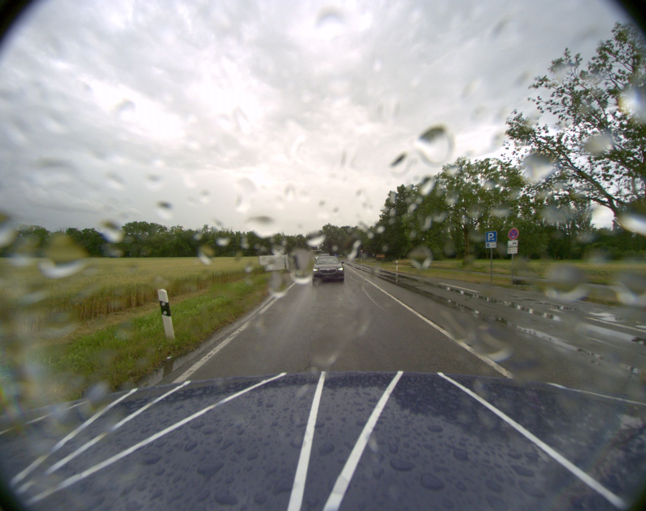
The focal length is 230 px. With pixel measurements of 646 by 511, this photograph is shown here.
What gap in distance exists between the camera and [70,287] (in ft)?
26.6

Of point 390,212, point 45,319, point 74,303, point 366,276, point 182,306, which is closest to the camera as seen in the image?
point 45,319

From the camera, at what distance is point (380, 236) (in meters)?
53.9

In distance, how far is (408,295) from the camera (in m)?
8.96

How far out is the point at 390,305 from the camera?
24.0ft

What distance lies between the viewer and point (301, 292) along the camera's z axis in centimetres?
1030

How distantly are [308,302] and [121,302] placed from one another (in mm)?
6500

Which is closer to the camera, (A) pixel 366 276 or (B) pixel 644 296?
(B) pixel 644 296

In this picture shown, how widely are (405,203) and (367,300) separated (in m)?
33.1

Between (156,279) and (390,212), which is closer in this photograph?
(156,279)

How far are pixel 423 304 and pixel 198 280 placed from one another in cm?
1148

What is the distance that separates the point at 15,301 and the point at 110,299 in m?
2.10

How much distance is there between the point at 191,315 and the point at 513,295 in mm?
12016

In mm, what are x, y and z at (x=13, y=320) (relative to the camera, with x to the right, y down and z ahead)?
(-7311, 1477, 5336)

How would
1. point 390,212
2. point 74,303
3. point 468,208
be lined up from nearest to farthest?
1. point 74,303
2. point 468,208
3. point 390,212

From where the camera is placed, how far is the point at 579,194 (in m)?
13.4

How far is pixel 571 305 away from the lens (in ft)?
25.2

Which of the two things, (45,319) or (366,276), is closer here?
(45,319)

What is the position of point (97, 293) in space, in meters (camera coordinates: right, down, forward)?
(-7.13, 1.11, 7.12)

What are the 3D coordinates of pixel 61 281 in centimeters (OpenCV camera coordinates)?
(-1128, 101, 973)

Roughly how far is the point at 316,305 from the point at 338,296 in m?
1.66

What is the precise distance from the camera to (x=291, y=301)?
333 inches

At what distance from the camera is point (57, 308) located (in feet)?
20.7
